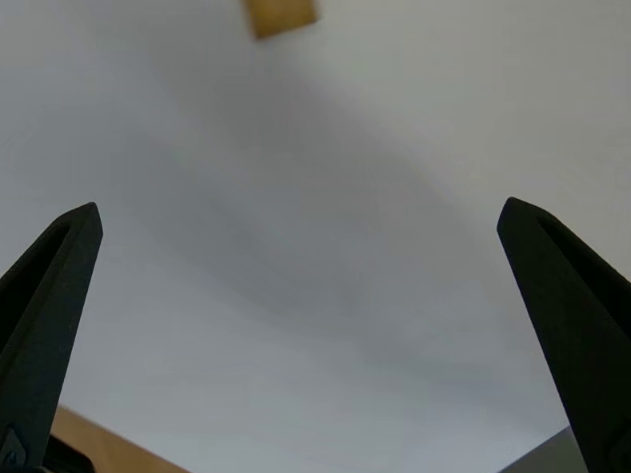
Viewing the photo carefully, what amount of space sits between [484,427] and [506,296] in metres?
0.152

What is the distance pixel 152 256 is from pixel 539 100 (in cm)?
31.1

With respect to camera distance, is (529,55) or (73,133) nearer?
(73,133)

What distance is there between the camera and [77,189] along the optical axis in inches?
11.72

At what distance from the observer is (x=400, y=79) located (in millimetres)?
366

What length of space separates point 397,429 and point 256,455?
0.139m

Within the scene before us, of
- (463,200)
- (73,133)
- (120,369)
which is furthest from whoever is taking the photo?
(463,200)

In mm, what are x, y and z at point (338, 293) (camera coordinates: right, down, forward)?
(16, 44, 409)

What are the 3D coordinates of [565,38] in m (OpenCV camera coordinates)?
(0.180, -0.144, 0.410)

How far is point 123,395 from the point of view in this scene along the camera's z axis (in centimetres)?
36.1

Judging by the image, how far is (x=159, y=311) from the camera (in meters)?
0.350

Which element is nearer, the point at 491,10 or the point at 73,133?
the point at 73,133

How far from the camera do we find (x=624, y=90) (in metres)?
0.451

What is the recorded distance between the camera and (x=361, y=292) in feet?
1.371

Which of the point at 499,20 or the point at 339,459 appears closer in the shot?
the point at 499,20

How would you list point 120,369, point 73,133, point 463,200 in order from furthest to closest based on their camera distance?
1. point 463,200
2. point 120,369
3. point 73,133

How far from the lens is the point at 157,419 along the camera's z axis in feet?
1.250

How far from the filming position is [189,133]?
31.7 cm

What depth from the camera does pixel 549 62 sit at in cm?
41.2

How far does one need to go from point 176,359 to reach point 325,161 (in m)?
0.178

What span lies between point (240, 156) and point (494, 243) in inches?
9.23

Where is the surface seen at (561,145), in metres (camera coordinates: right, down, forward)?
(0.193, -0.072, 0.447)

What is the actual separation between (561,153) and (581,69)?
64 millimetres
